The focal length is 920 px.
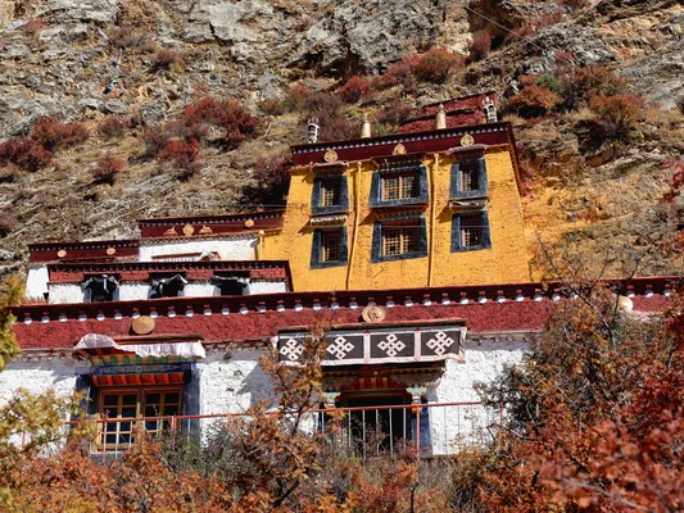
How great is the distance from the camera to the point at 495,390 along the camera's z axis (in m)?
17.4

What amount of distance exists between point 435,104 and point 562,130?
5.50m

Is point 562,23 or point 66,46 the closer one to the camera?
point 562,23

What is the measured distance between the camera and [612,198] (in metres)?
32.2

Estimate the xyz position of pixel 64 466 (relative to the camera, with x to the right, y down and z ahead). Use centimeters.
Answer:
(-404, 306, 1332)

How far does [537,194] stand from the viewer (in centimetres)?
3397

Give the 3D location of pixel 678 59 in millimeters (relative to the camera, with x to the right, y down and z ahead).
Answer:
(14692, -8609, 40136)

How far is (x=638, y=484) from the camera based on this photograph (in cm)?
630

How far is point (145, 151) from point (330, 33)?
54.7ft

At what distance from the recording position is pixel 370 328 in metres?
19.2

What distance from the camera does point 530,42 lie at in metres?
45.9

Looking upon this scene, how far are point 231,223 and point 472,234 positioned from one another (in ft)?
26.7

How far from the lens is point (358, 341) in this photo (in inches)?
751

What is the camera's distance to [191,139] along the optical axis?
4628cm

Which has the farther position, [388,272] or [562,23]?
[562,23]

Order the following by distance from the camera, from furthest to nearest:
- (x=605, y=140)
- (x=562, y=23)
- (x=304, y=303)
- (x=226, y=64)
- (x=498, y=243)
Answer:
(x=226, y=64) > (x=562, y=23) > (x=605, y=140) > (x=498, y=243) > (x=304, y=303)

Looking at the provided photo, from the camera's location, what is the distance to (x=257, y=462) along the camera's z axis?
37.0 ft

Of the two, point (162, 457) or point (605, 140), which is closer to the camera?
point (162, 457)

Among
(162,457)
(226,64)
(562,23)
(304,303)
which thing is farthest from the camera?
(226,64)

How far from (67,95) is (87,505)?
48186 millimetres

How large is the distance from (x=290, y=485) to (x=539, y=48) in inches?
1437

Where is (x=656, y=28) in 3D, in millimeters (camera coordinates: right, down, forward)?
(14812, -10732, 43262)

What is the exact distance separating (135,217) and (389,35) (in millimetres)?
23261
